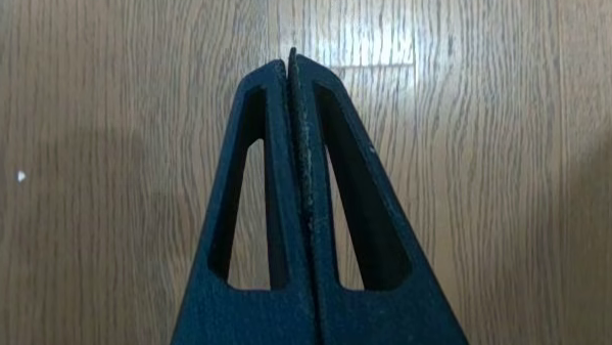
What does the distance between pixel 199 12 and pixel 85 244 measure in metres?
0.231

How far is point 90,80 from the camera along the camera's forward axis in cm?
56.1

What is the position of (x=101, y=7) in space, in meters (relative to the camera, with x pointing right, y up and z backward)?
(-0.185, 0.147, -0.556)

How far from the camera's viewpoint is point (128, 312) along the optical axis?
58.6 centimetres

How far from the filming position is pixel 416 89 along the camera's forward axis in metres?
0.592

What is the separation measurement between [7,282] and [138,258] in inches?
4.76

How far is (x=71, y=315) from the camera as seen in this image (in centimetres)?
58.1

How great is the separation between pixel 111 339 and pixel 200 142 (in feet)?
0.638

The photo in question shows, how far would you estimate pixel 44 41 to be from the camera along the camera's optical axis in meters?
0.553

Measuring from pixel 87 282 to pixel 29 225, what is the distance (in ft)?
0.239

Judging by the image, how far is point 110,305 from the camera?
0.584 m

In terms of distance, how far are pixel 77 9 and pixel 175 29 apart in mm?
90

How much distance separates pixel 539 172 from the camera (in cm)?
61.3

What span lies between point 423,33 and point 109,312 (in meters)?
0.376

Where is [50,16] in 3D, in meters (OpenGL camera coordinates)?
(-0.231, 0.139, -0.552)

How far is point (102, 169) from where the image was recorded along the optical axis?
0.571 m

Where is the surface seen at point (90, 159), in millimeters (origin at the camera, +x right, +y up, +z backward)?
(-196, 12, -569)

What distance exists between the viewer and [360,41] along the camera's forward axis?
1.912 ft
